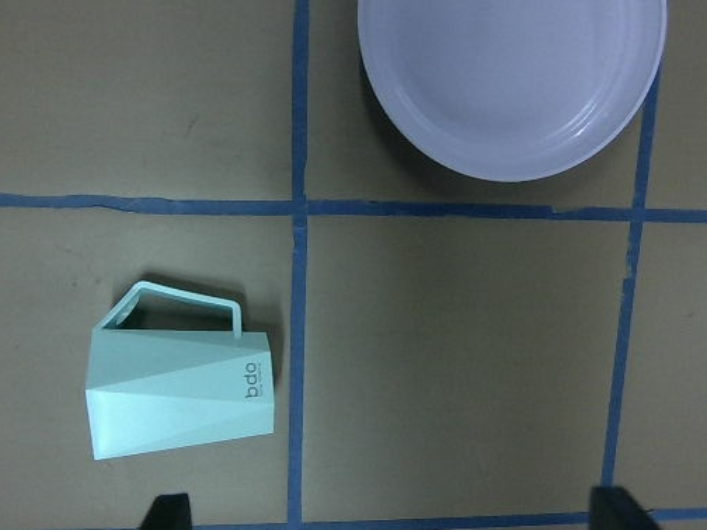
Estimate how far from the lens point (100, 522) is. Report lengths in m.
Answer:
0.455 meters.
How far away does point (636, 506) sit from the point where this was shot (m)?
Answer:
Maybe 0.134 meters.
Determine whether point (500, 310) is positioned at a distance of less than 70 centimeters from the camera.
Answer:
Yes
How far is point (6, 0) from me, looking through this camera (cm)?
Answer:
Point (6, 0) sits about 38.8 centimeters away.
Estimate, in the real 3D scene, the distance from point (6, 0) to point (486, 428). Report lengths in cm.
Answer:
About 42.9 centimeters apart.
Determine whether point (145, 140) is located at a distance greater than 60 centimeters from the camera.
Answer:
No
